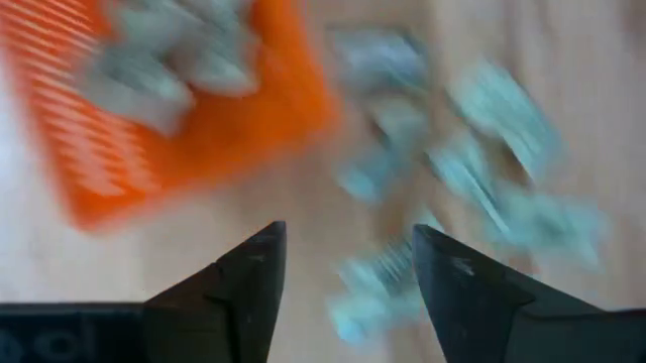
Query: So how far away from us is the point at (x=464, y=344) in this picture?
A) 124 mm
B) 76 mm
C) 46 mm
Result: B
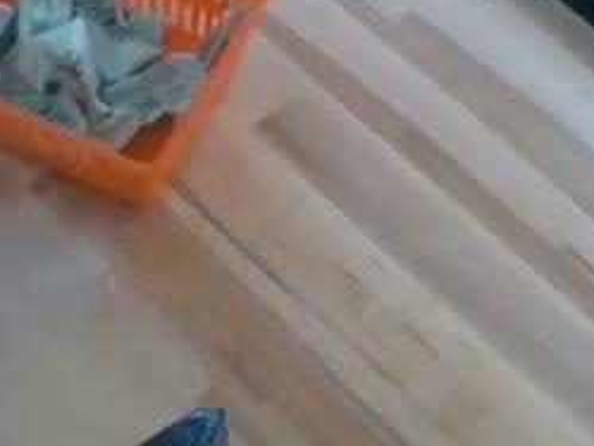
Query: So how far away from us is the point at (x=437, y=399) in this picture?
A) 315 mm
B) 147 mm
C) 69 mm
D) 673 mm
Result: A
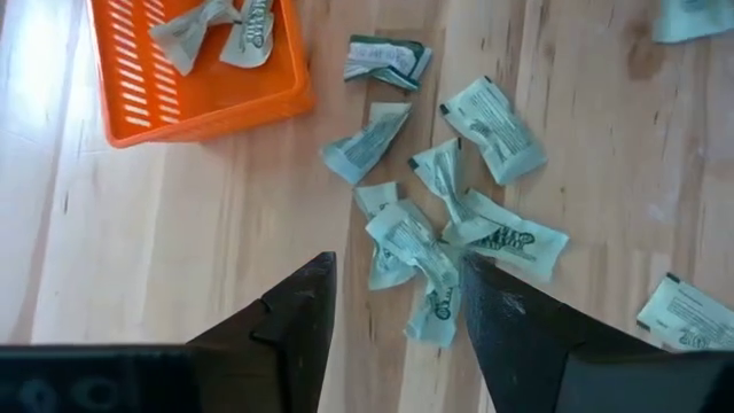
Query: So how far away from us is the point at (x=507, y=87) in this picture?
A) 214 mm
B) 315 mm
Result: A
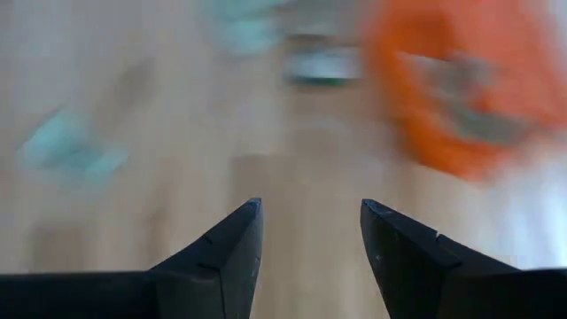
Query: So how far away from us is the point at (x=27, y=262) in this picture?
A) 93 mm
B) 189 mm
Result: B
